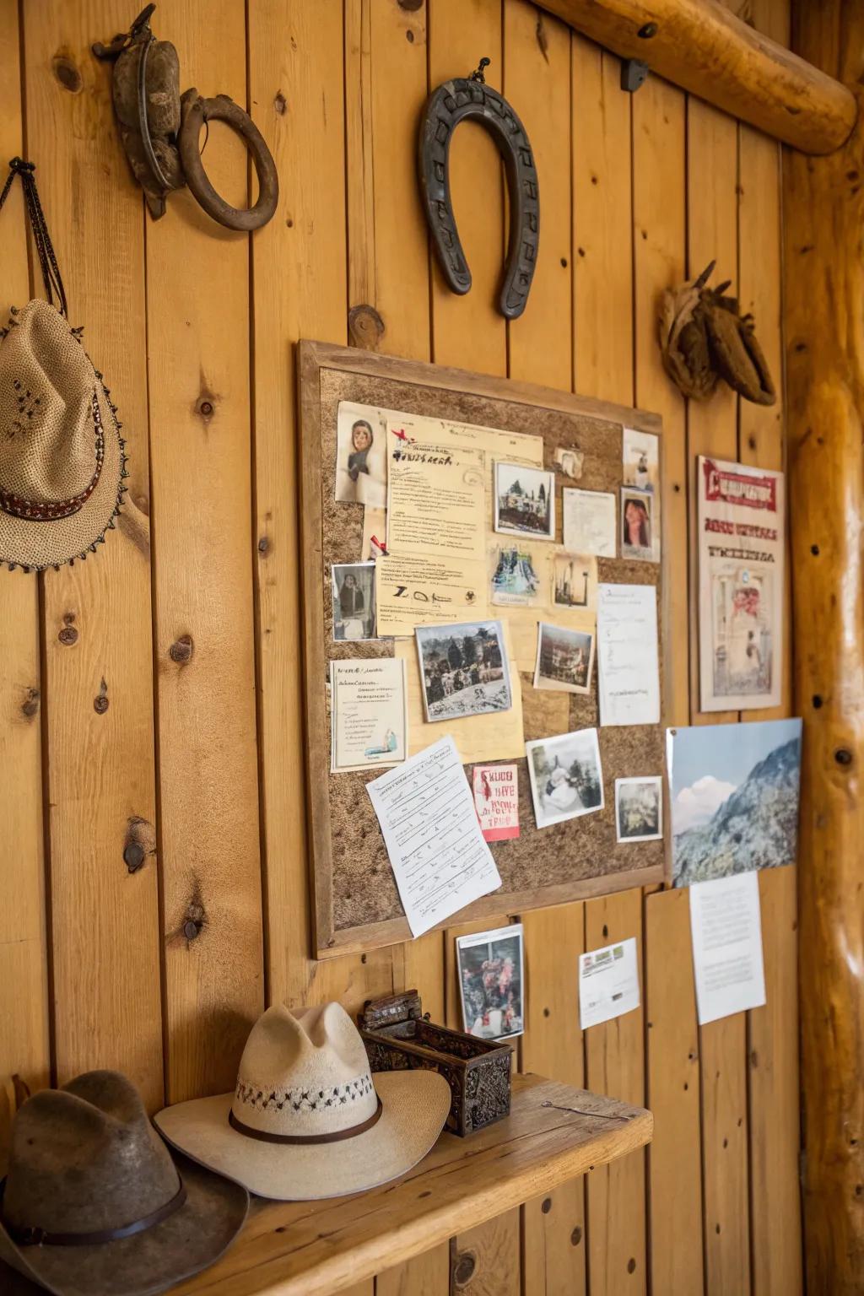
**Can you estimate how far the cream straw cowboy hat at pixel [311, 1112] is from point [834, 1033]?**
1.21 metres.

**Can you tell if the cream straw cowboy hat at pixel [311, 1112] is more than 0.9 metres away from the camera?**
Yes.

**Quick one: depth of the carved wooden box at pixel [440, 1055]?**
1.96 metres.

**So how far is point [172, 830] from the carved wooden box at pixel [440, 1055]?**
0.41 metres.

